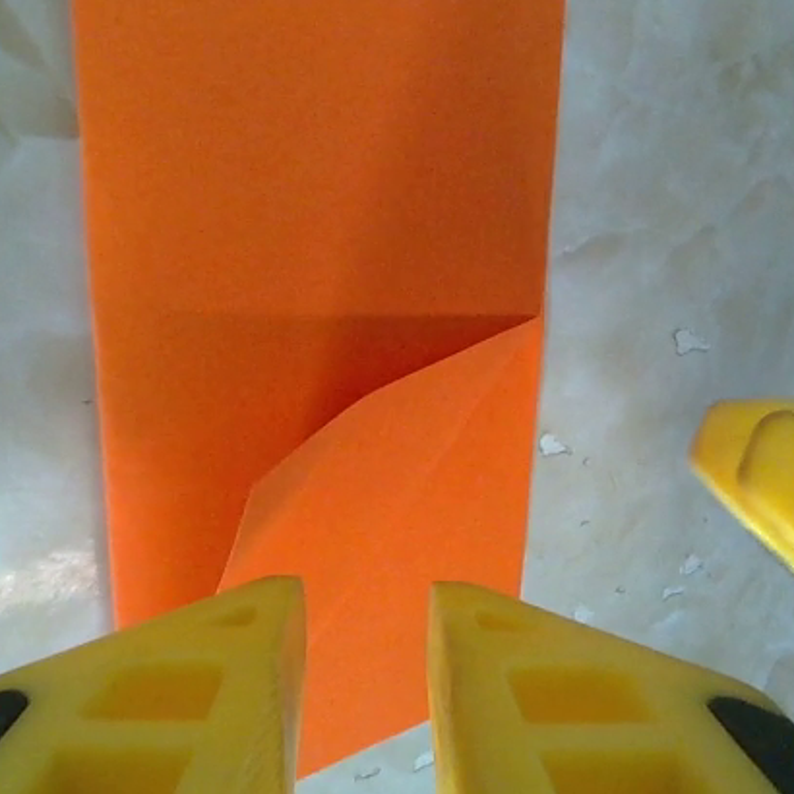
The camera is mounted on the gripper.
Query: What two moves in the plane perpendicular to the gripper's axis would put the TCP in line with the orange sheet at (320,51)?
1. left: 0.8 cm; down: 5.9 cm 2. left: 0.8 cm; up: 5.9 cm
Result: 2
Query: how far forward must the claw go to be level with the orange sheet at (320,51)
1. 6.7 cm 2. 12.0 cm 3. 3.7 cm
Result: 1
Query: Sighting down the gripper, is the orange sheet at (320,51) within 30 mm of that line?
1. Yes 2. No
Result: 2
